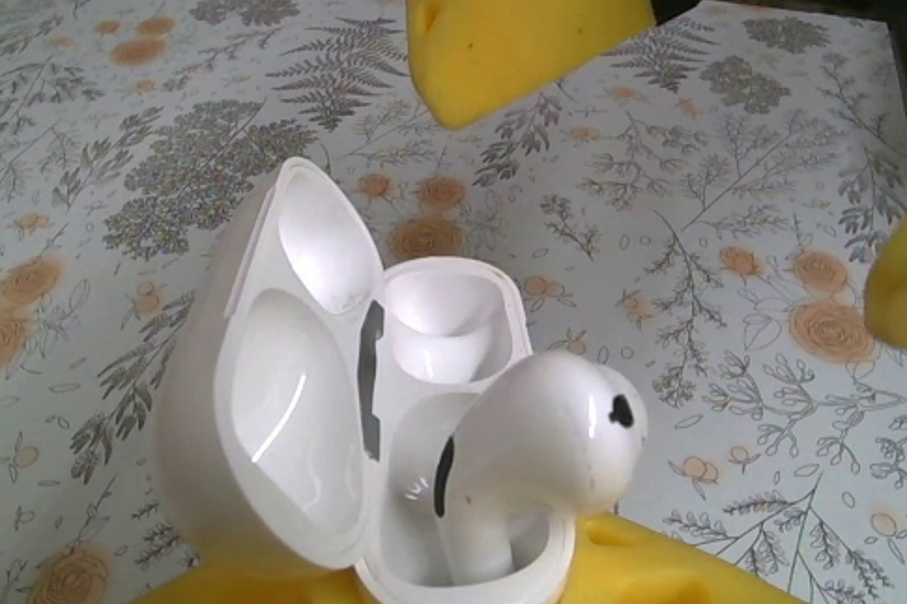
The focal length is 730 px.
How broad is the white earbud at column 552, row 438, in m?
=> ~0.013 metres.
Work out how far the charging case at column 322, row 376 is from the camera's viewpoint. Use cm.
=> ~7.6 centimetres.
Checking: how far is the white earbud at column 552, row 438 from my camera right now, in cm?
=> ~6.1 centimetres.
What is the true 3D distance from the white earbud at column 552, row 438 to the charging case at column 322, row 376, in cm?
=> ~2.6 centimetres.
